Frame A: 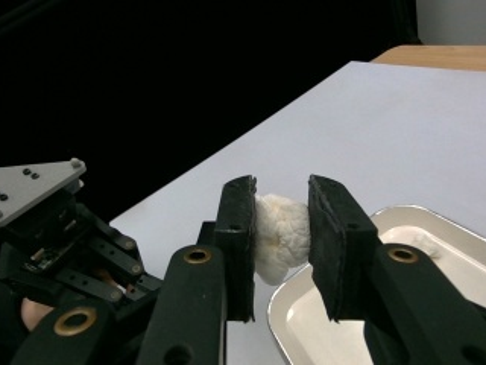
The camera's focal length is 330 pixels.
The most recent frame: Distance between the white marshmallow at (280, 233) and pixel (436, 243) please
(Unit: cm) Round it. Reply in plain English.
Between the white marshmallow at (280, 233) and pixel (436, 243), the distance is 20 centimetres.
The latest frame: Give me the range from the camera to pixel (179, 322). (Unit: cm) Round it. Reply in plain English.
From where the picture was taken, pixel (179, 322) is about 5 centimetres away.
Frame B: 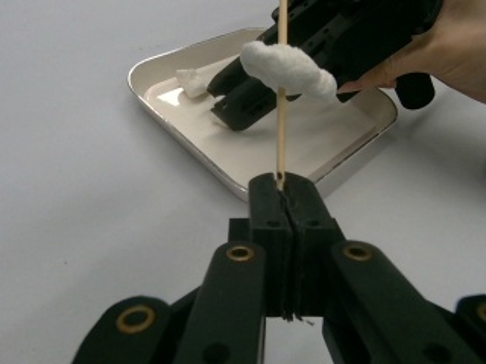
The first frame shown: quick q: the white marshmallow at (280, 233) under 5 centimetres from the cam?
no
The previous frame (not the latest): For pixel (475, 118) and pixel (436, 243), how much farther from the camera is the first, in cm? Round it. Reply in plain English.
Seen from the camera, pixel (475, 118) lies further off than pixel (436, 243) by about 9 centimetres.
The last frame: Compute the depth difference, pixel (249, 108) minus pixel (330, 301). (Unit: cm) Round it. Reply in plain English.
Along the optical axis, pixel (249, 108) is offset behind pixel (330, 301) by 13 centimetres.
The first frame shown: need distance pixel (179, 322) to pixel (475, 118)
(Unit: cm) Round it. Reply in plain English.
A straight line from pixel (179, 322) to pixel (475, 118) would be 38 centimetres long.
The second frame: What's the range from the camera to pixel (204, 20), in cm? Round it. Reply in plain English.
Judging by eye, pixel (204, 20) is 33 centimetres from the camera.
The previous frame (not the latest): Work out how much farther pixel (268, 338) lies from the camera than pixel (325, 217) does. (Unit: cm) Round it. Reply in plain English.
The depth gap between pixel (325, 217) and the farther pixel (268, 338) is 17 centimetres.
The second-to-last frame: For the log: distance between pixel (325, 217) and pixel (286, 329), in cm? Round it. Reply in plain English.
Pixel (325, 217) and pixel (286, 329) are 19 centimetres apart.
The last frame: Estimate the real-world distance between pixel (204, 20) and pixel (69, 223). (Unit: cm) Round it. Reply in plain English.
From pixel (204, 20) to pixel (69, 223) it is 25 centimetres.
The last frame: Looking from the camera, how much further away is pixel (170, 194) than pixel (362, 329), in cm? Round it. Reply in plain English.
The depth of pixel (170, 194) minus the depth of pixel (362, 329) comes out to 13 centimetres.
